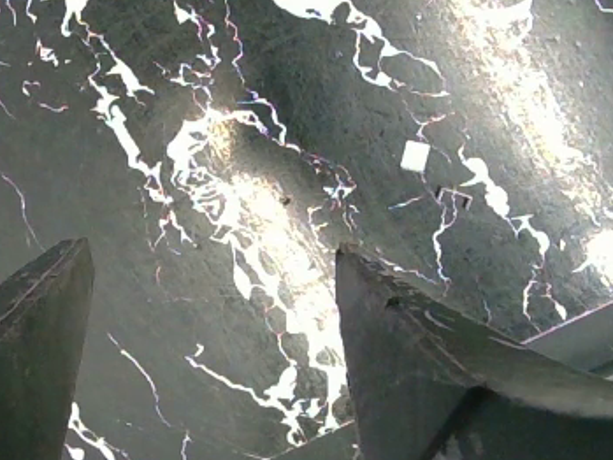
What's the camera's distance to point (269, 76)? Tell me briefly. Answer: Looks like 11.5 inches.
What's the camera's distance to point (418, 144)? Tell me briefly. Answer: Looks like 11.7 inches.
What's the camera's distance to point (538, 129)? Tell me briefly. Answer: Looks like 11.6 inches.
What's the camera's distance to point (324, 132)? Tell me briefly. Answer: Looks like 11.7 inches.
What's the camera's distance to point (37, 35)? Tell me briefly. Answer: Looks like 11.3 inches.
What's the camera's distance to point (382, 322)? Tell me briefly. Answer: Looks like 4.4 inches.
